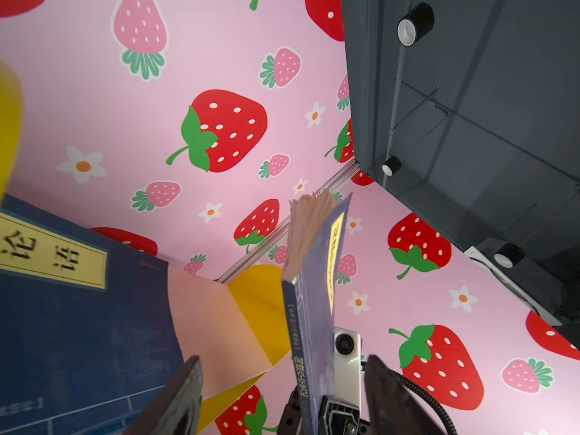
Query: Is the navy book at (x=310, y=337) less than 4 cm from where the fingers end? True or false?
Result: false
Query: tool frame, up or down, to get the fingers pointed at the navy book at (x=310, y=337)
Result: down
